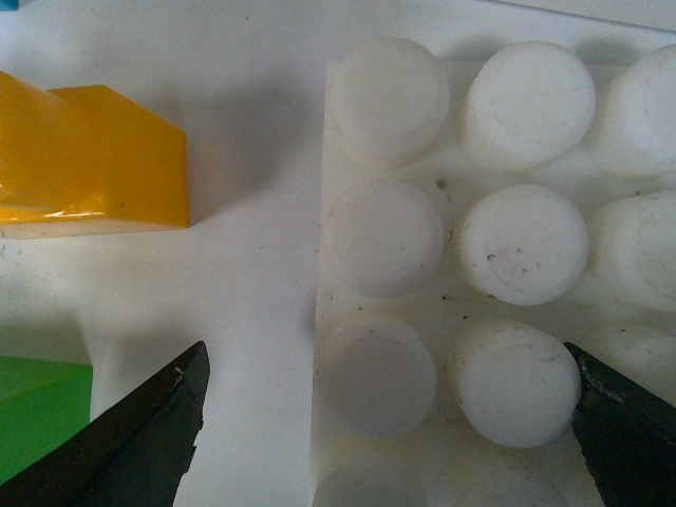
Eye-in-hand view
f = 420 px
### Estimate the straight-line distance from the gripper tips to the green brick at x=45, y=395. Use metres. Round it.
0.09 metres

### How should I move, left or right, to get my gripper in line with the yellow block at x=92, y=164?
left

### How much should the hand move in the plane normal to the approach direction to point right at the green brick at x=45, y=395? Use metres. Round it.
left by 0.09 metres; down by 0.02 metres

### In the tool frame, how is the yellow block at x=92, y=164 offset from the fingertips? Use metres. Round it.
left by 0.06 metres; up by 0.04 metres; forward by 0.02 metres

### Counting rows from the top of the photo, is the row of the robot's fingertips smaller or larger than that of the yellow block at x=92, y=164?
larger

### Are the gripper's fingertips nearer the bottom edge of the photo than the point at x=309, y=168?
yes

